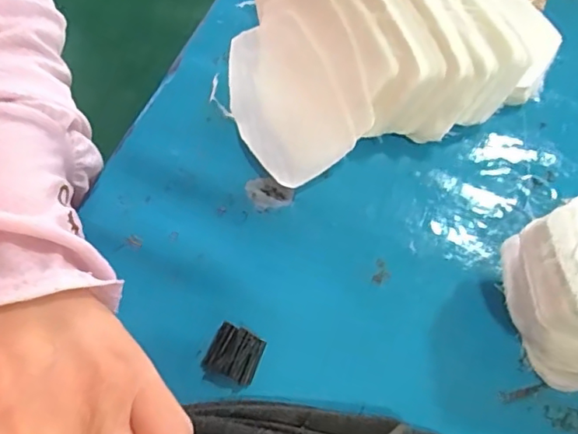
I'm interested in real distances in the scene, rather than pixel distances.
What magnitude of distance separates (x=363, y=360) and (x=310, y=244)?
59 mm

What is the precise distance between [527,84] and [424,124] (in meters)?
0.056

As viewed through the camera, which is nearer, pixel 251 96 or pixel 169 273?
pixel 169 273

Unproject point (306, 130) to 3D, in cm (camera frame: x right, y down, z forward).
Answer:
(0.8, -4.3, 28.6)

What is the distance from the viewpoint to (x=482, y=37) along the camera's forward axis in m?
0.268

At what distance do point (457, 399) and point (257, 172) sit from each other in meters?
0.139

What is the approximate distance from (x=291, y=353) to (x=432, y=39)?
0.157 meters

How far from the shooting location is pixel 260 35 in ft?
1.016

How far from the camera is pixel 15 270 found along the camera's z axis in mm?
189

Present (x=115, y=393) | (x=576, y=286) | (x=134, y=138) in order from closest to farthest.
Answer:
(x=115, y=393)
(x=576, y=286)
(x=134, y=138)

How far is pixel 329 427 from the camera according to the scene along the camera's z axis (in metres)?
0.234

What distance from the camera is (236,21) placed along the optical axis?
12.51 inches

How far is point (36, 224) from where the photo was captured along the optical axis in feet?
0.643

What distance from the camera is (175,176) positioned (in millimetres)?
286

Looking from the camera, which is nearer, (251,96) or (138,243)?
(138,243)

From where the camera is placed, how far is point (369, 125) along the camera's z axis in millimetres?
272

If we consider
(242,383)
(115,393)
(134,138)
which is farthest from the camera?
(134,138)

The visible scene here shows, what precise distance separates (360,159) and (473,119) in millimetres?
57

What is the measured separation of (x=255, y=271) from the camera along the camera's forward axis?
26.8 cm

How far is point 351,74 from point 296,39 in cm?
3.9

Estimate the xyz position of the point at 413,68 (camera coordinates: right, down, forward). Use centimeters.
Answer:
(5.6, -6.8, 26.6)

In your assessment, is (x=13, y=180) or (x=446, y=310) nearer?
(x=13, y=180)

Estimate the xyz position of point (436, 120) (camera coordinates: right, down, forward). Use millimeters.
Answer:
(69, -46, 279)
